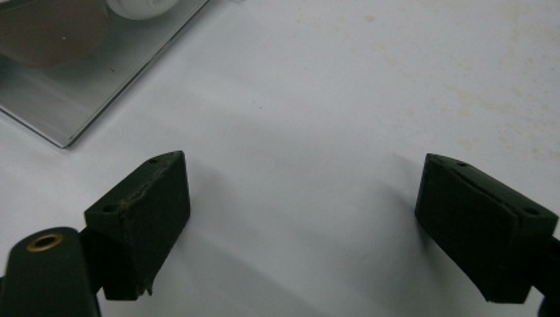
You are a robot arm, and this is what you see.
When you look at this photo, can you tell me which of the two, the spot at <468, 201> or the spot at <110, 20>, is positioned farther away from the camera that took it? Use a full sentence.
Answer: In terms of distance to the camera, between the spot at <468, 201> and the spot at <110, 20> the larger belongs to the spot at <110, 20>.
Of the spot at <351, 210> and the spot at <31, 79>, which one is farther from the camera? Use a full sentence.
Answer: Out of the spot at <31, 79> and the spot at <351, 210>, the one further from the camera is the spot at <31, 79>.
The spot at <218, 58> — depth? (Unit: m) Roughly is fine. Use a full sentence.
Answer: Seen from the camera, the spot at <218, 58> lies at a depth of 0.16 metres.
